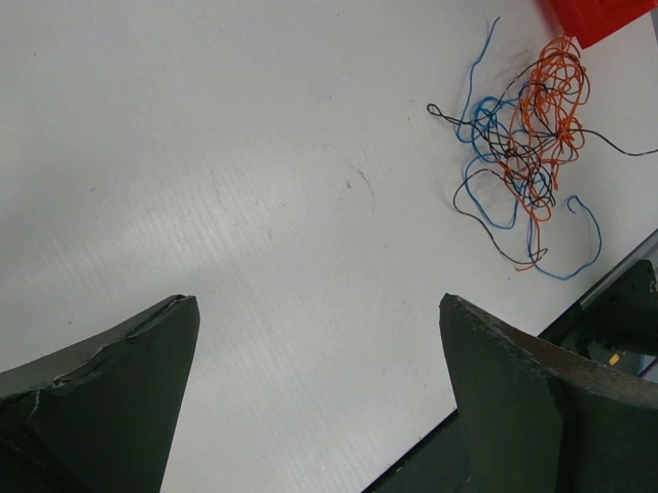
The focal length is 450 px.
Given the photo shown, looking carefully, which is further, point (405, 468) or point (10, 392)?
point (405, 468)

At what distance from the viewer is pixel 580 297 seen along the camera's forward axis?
49.9 centimetres

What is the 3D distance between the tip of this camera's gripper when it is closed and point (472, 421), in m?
0.059

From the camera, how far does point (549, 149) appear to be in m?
0.468

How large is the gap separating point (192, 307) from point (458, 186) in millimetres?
319

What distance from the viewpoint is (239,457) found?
0.317m

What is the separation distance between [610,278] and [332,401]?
0.378 metres

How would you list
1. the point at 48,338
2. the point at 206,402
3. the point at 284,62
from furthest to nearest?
the point at 284,62 → the point at 206,402 → the point at 48,338

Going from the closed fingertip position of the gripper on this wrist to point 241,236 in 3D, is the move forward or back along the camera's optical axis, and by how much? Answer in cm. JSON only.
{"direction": "forward", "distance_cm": 16.7}

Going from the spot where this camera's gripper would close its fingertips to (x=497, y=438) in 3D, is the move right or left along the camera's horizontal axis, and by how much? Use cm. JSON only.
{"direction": "right", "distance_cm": 4.2}

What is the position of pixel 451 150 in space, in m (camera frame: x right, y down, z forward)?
(0.111, -0.087, 0.406)

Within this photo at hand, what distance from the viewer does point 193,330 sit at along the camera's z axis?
0.476ft

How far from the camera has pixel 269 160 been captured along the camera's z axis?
0.325 meters

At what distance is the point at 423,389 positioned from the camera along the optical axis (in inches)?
15.54

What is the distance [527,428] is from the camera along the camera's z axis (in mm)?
86

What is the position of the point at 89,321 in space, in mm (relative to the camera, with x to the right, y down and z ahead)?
(-148, 47, 271)

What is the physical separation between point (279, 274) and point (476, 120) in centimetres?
23.9

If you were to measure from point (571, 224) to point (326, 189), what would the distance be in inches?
11.86

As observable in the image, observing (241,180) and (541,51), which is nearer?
(241,180)

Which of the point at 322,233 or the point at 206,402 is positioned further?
the point at 322,233

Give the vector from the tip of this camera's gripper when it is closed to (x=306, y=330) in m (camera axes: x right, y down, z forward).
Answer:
(-0.013, 0.044, 0.192)

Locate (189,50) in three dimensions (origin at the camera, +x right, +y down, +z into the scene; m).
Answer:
(-0.093, -0.131, 0.296)

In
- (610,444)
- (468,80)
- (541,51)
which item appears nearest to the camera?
(610,444)

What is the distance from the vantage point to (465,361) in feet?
0.405

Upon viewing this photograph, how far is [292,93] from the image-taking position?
33.2 cm

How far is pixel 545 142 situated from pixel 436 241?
0.582 feet

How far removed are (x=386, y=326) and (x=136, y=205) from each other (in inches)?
8.47
